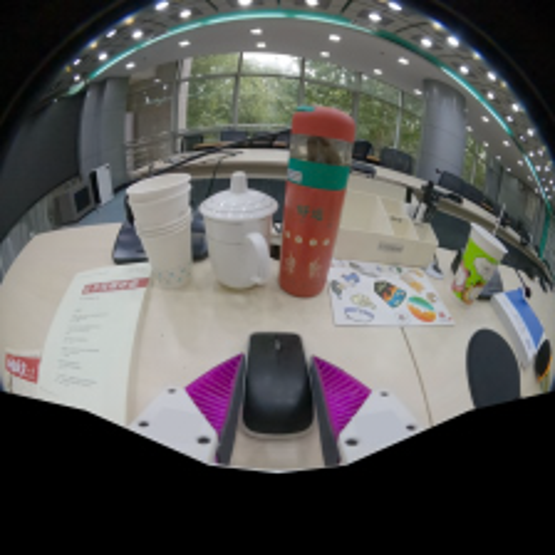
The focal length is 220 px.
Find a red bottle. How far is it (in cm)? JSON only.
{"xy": [320, 152], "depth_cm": 17.4}
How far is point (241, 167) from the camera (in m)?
1.246
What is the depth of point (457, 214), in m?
1.301
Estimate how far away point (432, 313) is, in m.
0.265
